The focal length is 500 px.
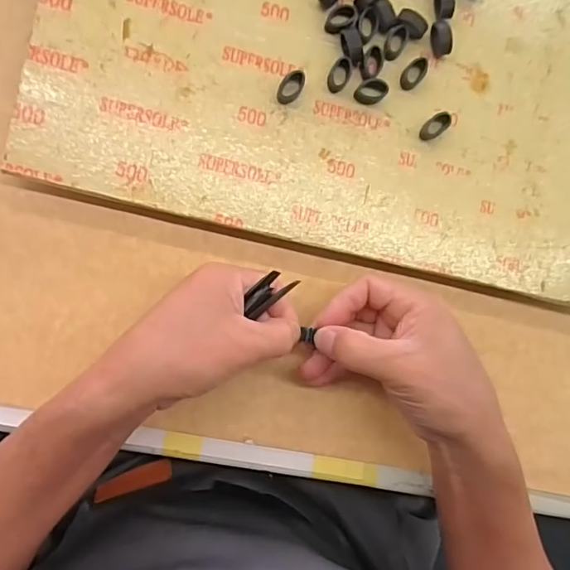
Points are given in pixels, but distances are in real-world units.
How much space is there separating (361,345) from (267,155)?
14.0 centimetres

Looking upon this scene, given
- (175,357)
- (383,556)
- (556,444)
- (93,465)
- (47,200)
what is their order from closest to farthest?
(175,357) → (93,465) → (47,200) → (556,444) → (383,556)

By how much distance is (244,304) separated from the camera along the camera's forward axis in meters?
0.286

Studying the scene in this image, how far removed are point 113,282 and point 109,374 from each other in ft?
0.295

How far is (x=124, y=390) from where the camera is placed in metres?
0.253

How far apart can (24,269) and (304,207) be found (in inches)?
7.31

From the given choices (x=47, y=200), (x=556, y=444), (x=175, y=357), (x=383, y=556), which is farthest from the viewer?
(x=383, y=556)

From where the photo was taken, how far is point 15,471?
26.1cm

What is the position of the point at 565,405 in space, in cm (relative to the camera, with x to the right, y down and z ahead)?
(21.1, 9.1, 37.5)

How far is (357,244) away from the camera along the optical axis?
1.112ft

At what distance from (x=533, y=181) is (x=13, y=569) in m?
0.416

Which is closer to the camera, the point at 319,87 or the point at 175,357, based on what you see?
the point at 175,357

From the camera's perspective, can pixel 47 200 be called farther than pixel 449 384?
Yes

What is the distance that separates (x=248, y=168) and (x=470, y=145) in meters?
0.159

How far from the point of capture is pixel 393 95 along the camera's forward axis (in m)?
0.345

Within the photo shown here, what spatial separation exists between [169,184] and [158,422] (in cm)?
15.4

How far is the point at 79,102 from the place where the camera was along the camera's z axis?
1.013ft

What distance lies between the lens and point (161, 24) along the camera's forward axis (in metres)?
0.319

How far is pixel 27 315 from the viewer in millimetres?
320

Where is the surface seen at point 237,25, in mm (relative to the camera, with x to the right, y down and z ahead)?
(-31, -171, 329)

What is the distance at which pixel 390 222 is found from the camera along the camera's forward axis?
0.344 meters

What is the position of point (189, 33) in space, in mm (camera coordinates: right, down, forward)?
(-62, -162, 323)

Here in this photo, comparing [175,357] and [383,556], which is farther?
[383,556]
